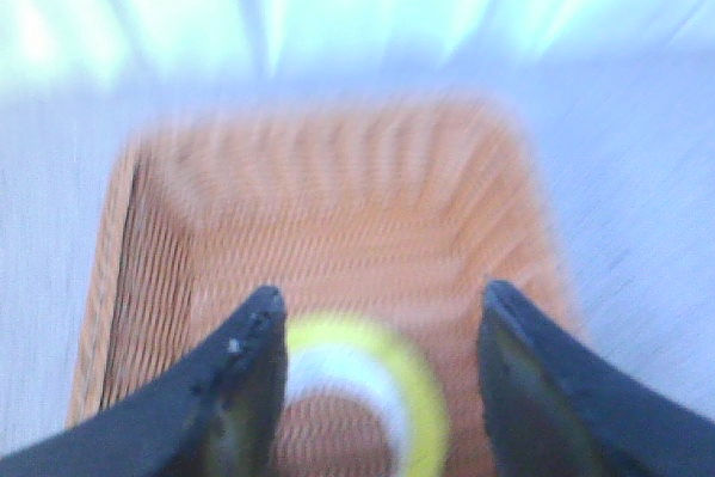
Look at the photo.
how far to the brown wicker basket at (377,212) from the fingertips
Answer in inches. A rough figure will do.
~11 inches
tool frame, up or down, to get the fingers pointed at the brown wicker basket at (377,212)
down
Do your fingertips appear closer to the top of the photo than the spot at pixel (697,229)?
no
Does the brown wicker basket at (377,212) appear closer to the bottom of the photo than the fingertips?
no
